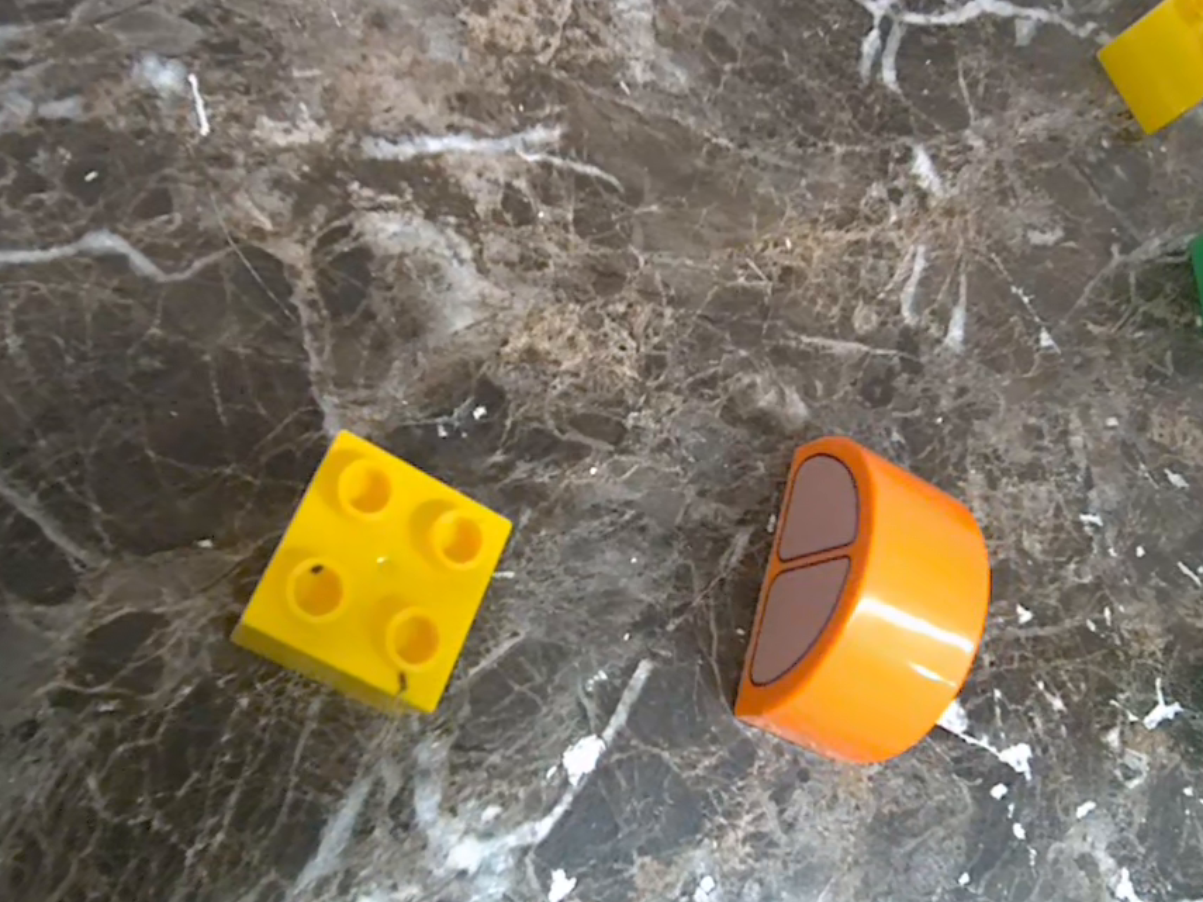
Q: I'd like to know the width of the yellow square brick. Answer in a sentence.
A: The real width of the yellow square brick is roughly 3.1 centimeters.
